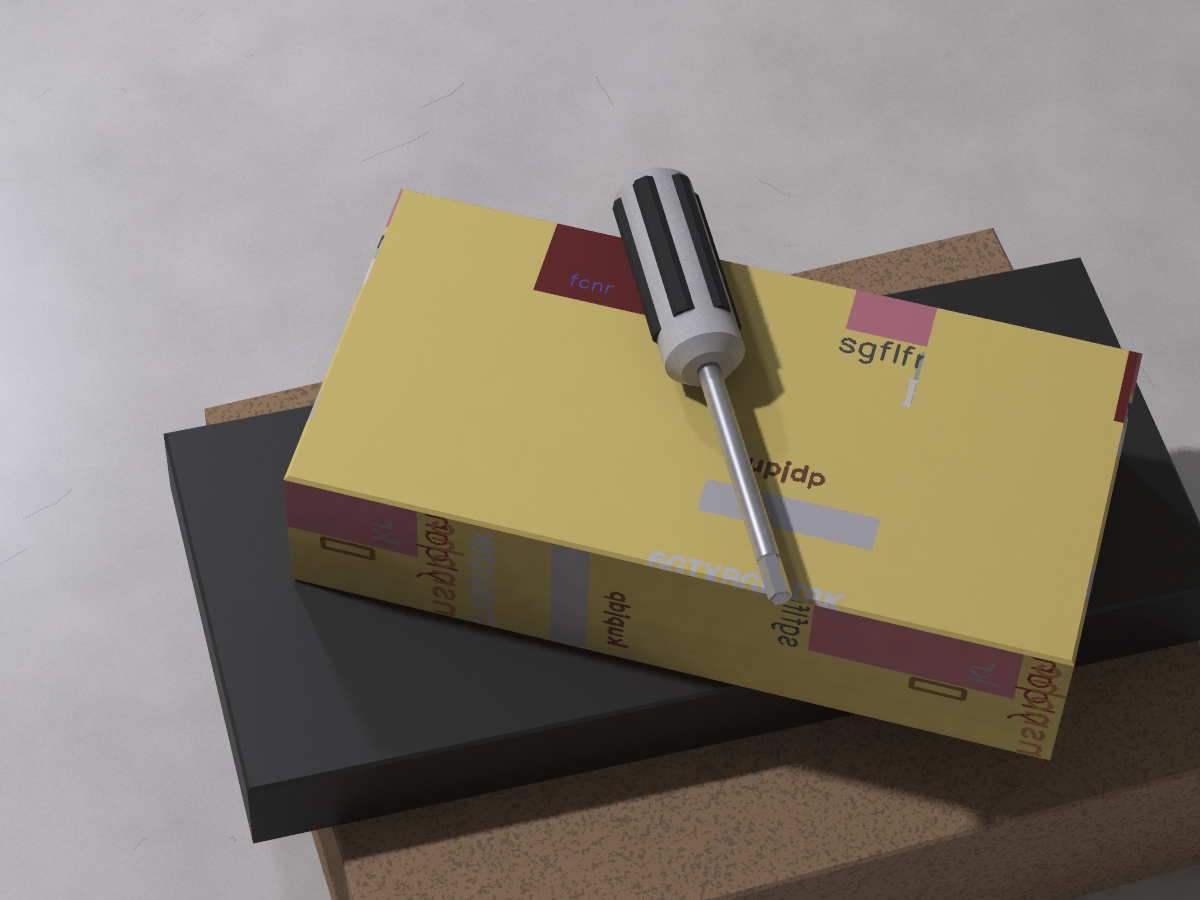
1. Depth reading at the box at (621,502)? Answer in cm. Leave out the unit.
71.3
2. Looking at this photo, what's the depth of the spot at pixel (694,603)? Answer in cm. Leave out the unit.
71.1
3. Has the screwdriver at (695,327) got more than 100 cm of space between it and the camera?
no
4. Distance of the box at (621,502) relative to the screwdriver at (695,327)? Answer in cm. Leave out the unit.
4.1
